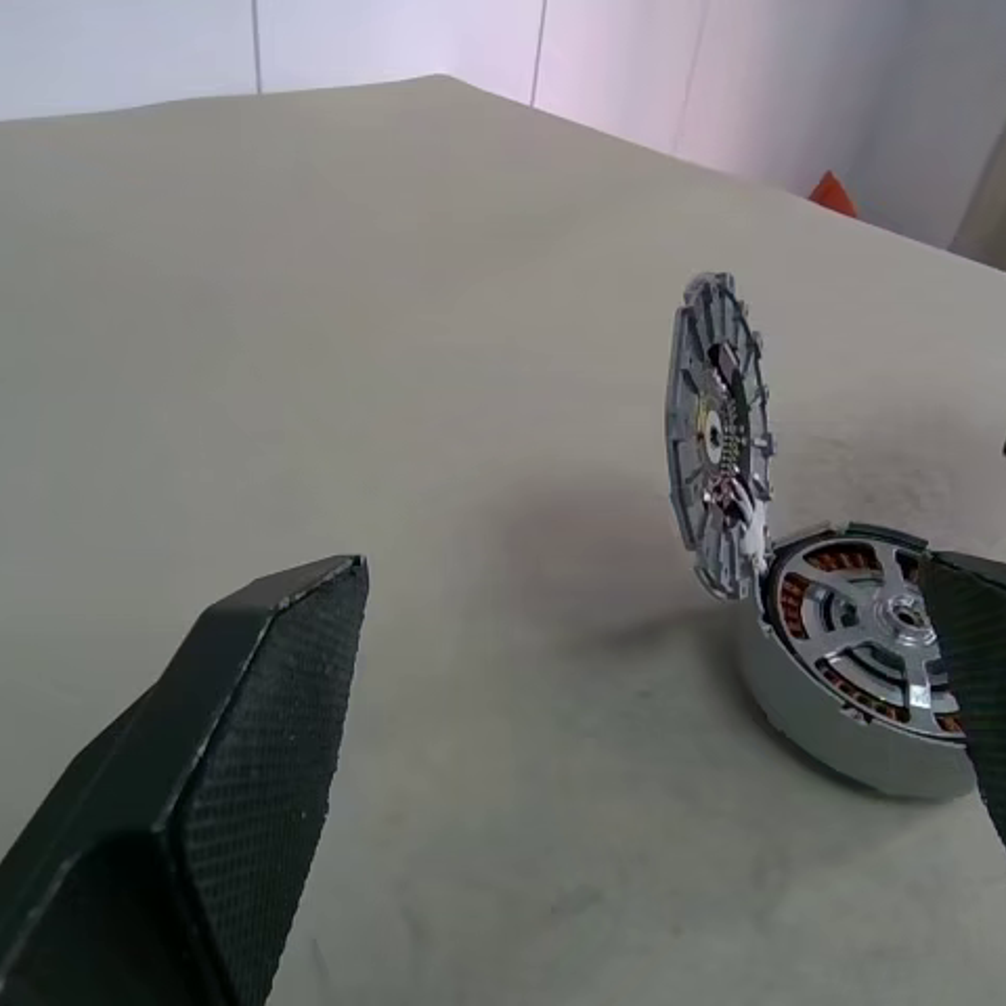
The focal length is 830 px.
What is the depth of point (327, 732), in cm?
8.8
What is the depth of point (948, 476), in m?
0.367
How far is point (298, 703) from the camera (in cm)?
7.9
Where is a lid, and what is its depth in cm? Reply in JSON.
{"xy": [722, 445], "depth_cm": 22.8}
